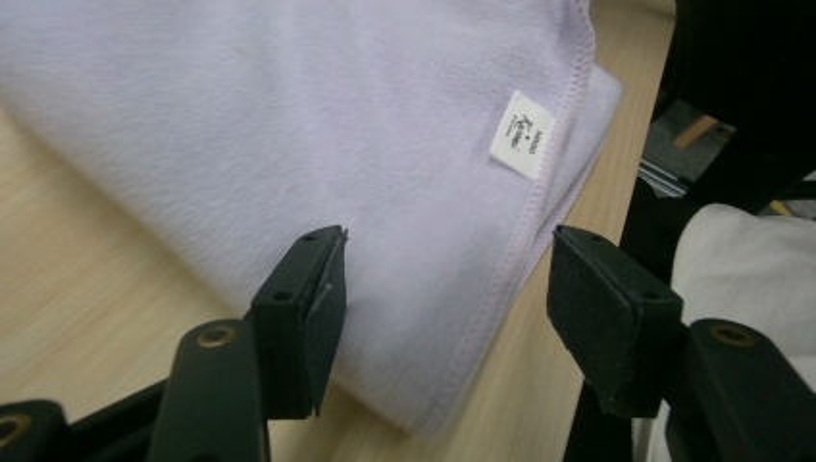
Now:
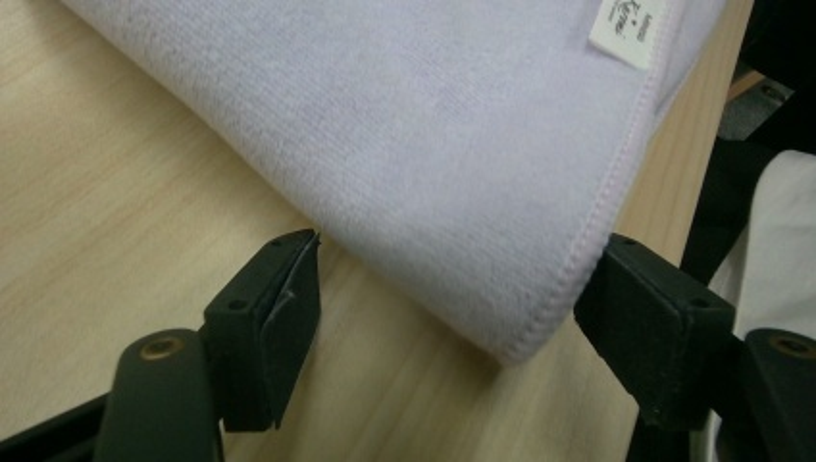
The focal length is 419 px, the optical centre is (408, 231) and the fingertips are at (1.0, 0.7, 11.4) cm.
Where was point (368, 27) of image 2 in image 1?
[300, 160]
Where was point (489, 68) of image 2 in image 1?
[403, 184]
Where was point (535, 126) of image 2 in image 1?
[437, 234]
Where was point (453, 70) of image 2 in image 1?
[370, 190]
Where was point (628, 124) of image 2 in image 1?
[517, 228]
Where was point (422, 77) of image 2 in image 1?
[344, 199]
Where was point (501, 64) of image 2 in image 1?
[413, 180]
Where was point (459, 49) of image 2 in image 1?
[375, 170]
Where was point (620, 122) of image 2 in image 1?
[511, 226]
